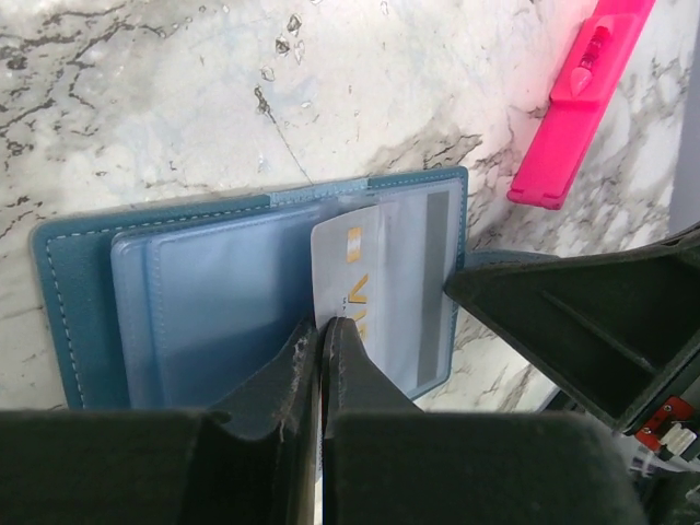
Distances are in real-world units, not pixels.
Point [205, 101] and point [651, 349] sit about 16.3 centimeters from each other.
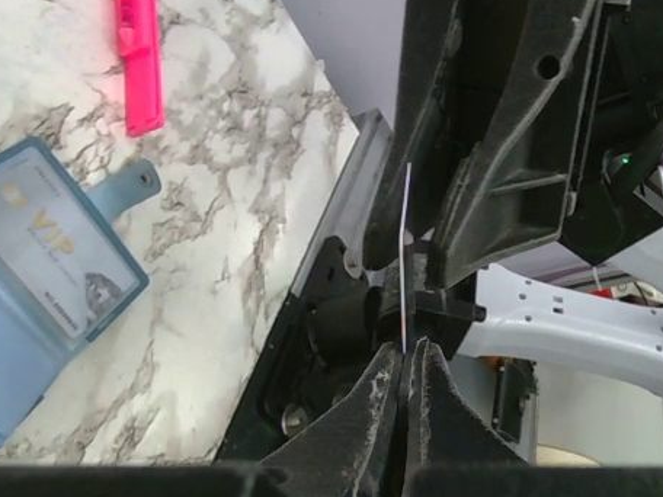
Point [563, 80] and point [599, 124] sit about 10.7 centimeters from each other.
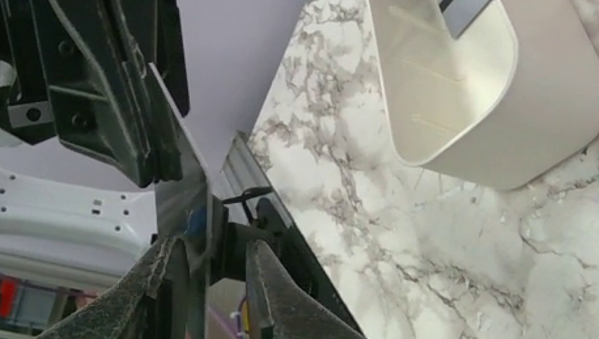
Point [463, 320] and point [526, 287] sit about 5.3 centimeters from each other.
